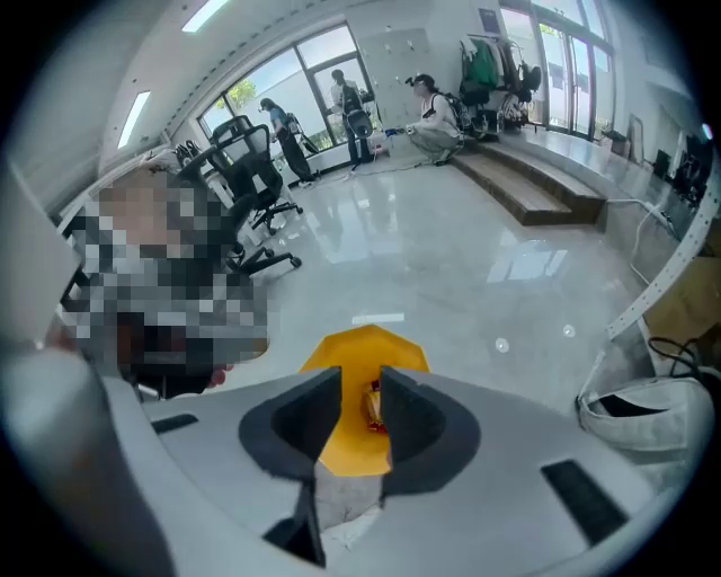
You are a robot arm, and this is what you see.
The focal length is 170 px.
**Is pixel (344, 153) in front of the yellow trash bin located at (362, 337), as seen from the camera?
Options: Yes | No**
No

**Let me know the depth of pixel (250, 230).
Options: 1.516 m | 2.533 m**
1.516 m

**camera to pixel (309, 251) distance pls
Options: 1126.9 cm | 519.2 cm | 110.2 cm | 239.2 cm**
110.2 cm

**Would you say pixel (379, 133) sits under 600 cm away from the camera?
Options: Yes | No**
Yes

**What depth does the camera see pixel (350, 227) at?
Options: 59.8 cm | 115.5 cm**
115.5 cm

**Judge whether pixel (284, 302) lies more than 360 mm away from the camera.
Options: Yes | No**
Yes

